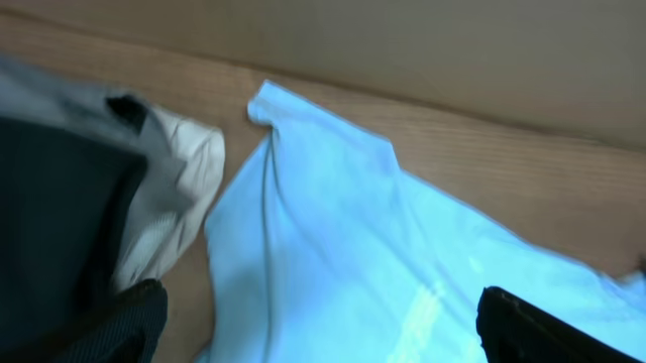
Looking through the camera, the black garment at pixel column 71, row 179 is about 20.0 cm away.
The blue cloth at pixel column 357, row 258 appears at a camera distance of 33.6 cm.
The lateral move that lines the hand up with the black garment at pixel column 71, row 179 is 15.5 cm left.
The lateral offset of the blue cloth at pixel column 357, row 258 from the gripper fingertips is 3.5 cm right.
